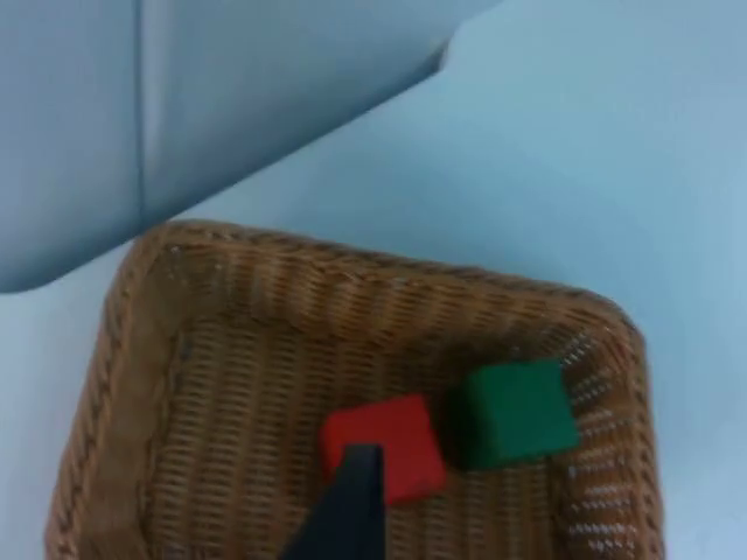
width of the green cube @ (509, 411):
3 inches
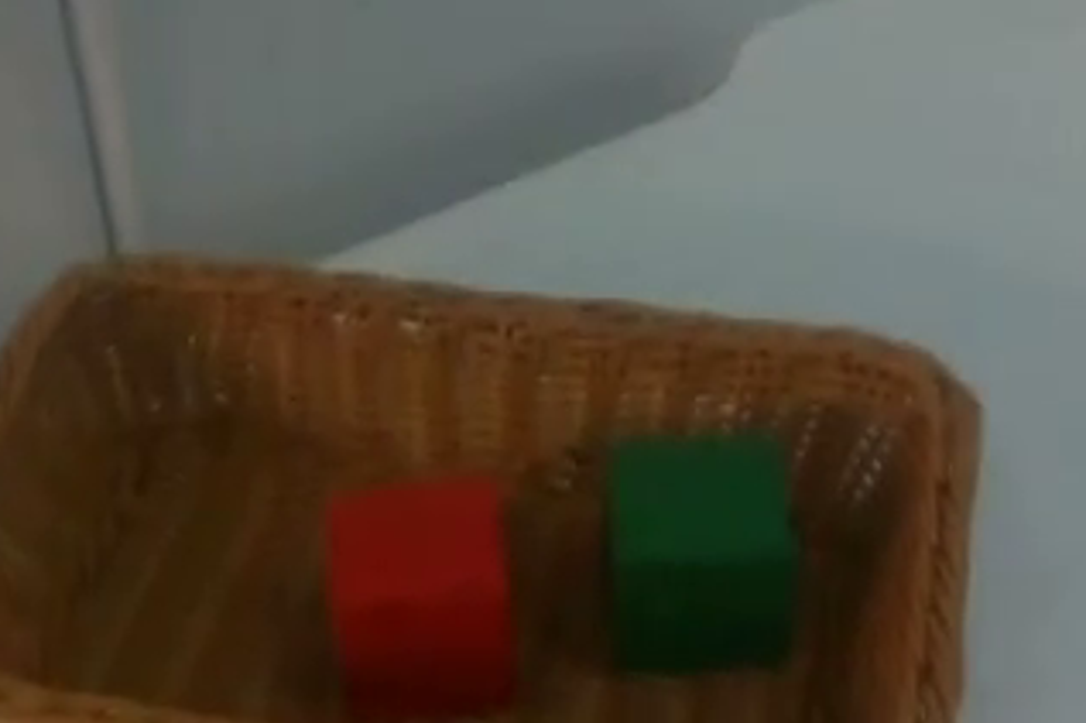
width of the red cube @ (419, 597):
2 inches
